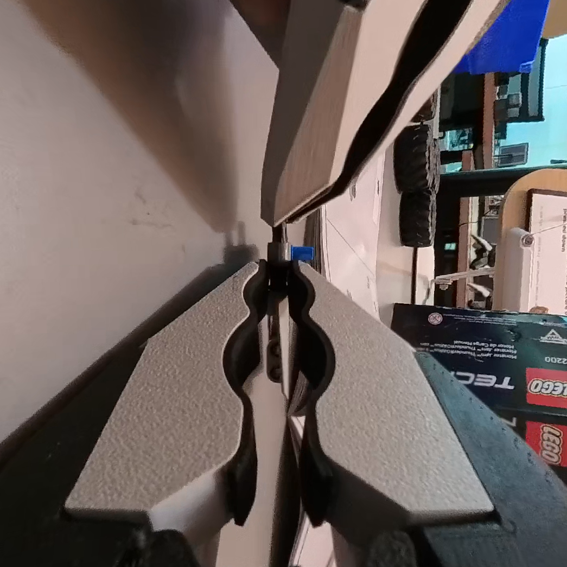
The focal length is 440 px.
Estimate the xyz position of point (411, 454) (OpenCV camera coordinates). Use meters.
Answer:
(0.021, 0.028, 0.071)

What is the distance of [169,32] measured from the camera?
11.4cm

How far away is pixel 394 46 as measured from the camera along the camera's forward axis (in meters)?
0.095

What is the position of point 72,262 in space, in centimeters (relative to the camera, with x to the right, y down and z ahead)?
(-4.3, -0.4, 8.8)

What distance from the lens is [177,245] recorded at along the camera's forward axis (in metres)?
0.117

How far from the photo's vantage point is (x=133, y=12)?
0.103 metres

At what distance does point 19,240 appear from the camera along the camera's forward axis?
7.8cm

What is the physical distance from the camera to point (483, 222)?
230.0 cm

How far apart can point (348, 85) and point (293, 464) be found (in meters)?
0.158

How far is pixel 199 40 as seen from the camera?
12.5cm

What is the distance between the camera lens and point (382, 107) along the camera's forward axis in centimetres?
11.6

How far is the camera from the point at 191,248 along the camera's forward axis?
123 millimetres

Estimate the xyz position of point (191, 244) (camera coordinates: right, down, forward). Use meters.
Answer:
(-0.026, -0.011, 0.123)
